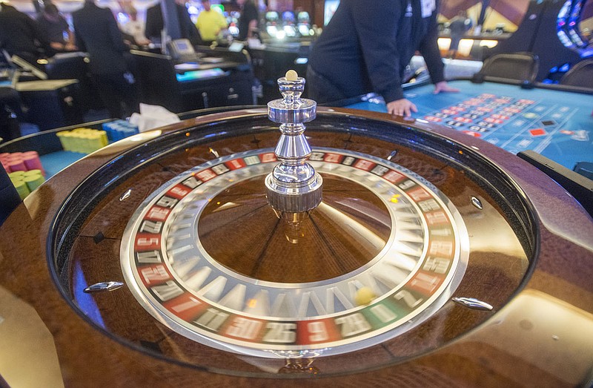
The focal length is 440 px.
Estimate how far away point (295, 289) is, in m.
1.03
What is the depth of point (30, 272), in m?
0.95
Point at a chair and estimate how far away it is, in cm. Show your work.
Pixel: (510, 67)
Edge pixels: (474, 75), (538, 65)
Apparent span = √((538 − 474)² + (75 − 65)²) = 65 px
Physical span ≈ 45.0 cm
Distance from the camera = focal length × physical span / apparent span = 440 × 45.0 / 65 = 304.6 cm
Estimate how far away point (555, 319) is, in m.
0.89
